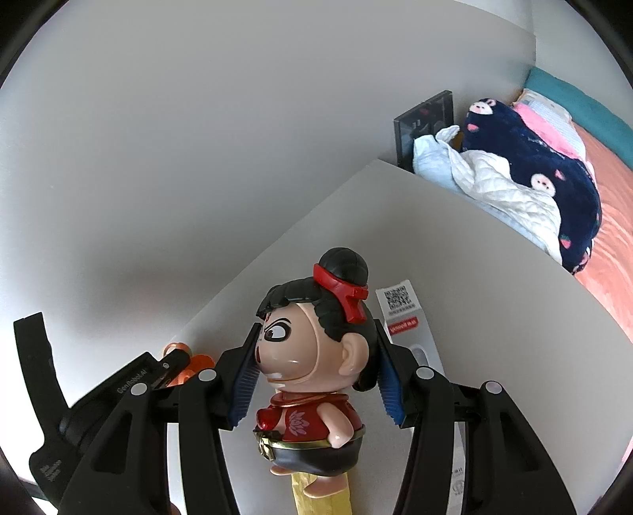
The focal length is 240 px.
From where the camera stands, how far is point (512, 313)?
0.149m

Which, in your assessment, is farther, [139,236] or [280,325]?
[139,236]

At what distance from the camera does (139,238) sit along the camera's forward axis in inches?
6.52

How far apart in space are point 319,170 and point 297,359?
0.684 ft

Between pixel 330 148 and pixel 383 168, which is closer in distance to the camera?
pixel 330 148

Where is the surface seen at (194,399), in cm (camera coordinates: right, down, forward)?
(-3.8, 4.1, 6.1)

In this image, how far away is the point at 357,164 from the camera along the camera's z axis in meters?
0.271

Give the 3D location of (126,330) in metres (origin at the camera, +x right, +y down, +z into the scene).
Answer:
(-0.202, 0.068, 0.198)

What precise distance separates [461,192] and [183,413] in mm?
350

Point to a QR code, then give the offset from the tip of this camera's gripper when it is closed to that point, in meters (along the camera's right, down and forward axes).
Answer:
(397, 298), offset (0.062, -0.012, 0.050)

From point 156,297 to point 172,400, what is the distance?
0.180m

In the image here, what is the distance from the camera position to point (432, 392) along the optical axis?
64mm

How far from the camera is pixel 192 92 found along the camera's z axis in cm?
12.5

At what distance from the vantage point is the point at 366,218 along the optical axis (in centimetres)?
23.8

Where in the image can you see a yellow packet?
(323,507)

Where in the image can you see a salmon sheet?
[609, 221]

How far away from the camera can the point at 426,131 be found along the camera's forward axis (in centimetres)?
29.7

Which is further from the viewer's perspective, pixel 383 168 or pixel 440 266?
pixel 383 168

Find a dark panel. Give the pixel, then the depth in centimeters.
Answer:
(423, 123), 28.5 centimeters

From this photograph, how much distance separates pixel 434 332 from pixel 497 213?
6.34 inches

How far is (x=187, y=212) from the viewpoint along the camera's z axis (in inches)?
7.21
